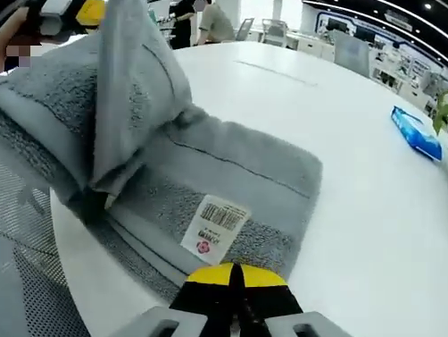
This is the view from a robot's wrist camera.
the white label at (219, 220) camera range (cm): 12.3
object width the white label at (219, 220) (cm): 3.1
